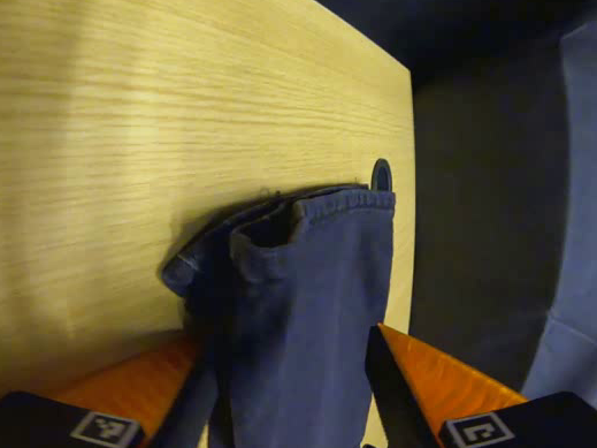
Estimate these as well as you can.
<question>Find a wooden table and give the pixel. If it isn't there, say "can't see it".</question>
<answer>(29, 107)</answer>
